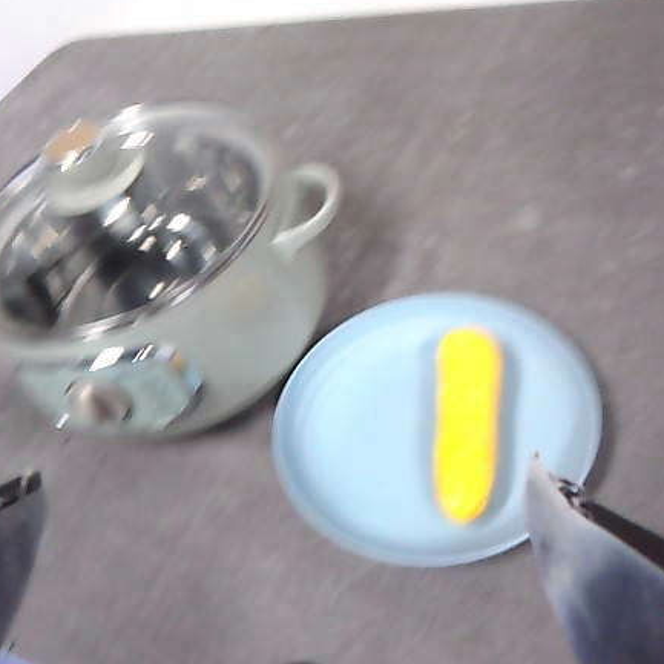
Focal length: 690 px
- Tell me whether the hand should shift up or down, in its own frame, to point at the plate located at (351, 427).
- down
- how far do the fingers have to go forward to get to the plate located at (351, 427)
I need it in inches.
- 11.8 in
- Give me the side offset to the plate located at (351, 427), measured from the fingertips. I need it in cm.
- 4.2 cm right
